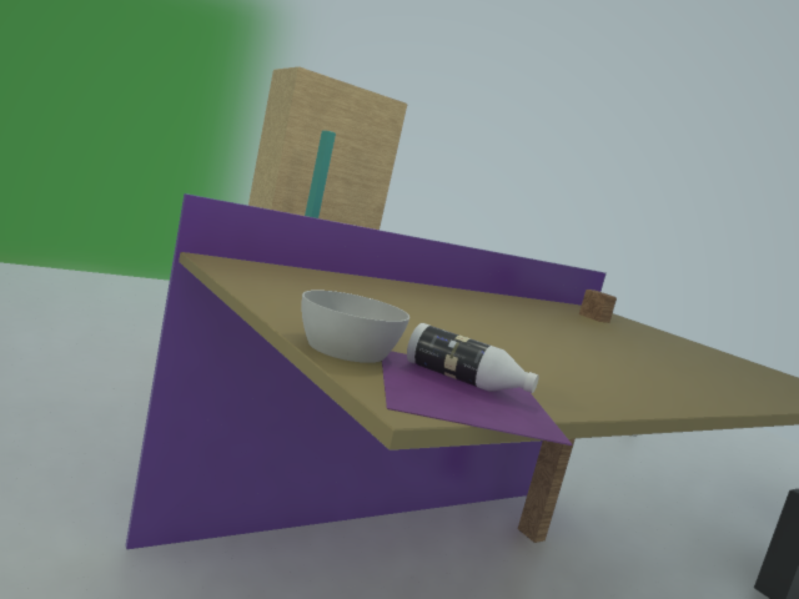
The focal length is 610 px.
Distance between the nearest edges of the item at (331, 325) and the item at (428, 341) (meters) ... 0.013
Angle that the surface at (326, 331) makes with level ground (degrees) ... 72
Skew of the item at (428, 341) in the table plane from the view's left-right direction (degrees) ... 28
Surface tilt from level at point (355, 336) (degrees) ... 73
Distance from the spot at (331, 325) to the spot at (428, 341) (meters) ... 0.163
